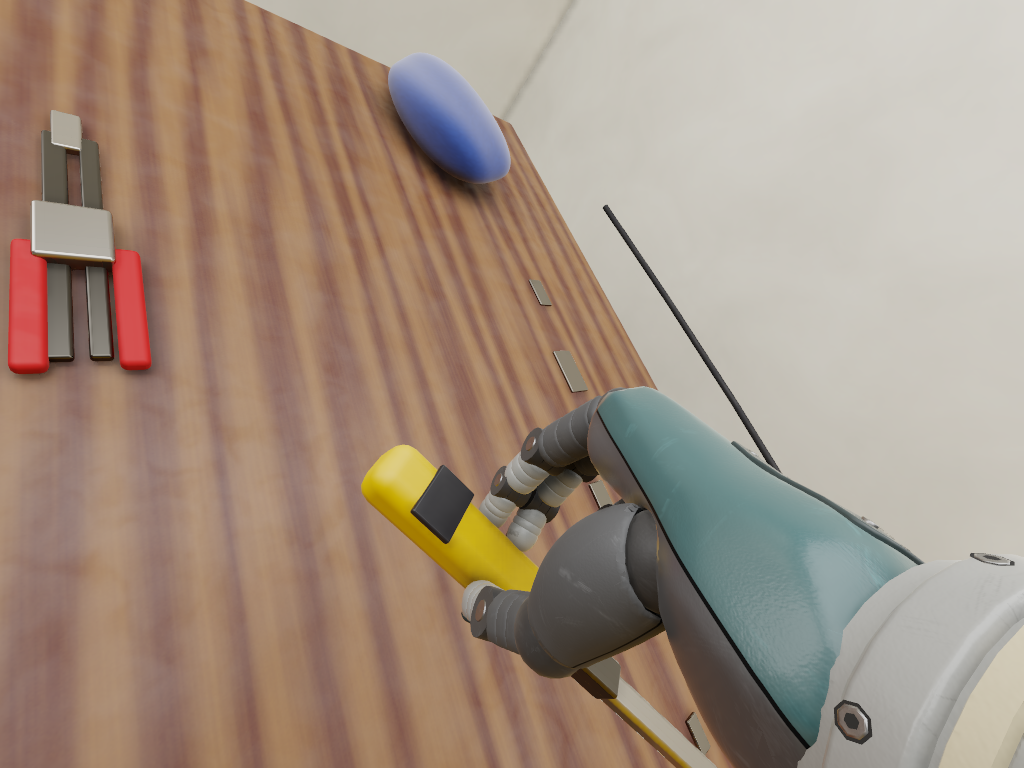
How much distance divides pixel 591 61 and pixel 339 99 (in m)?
1.447

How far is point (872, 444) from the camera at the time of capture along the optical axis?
112.5cm

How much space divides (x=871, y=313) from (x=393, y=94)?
1.262 m

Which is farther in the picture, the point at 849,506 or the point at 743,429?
the point at 743,429

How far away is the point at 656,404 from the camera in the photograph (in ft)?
0.400

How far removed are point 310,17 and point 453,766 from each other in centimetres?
206.7

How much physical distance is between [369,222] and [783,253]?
1.221 meters

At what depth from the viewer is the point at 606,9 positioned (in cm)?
162.9

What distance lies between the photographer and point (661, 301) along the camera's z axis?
1.544m

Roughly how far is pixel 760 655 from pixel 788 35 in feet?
5.646

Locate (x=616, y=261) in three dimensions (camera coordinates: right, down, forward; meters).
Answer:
(0.420, -0.492, 1.674)

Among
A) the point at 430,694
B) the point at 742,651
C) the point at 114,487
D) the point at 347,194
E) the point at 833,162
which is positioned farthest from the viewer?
the point at 833,162

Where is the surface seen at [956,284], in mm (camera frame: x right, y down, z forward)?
(1056, -236, 990)

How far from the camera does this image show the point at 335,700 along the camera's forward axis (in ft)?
1.010

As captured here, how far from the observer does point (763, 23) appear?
1.244m

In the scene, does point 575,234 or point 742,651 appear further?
point 575,234

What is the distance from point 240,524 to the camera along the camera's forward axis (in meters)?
0.328

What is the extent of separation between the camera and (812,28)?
1.158 meters

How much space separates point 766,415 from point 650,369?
422 millimetres

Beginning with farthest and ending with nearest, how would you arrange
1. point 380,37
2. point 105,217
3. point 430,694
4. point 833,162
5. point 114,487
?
point 380,37 → point 833,162 → point 105,217 → point 430,694 → point 114,487

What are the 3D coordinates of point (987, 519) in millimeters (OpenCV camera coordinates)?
(1117, 318, 980)

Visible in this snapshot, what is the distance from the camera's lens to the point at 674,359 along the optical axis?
59.94 inches

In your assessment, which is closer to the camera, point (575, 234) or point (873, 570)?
point (873, 570)
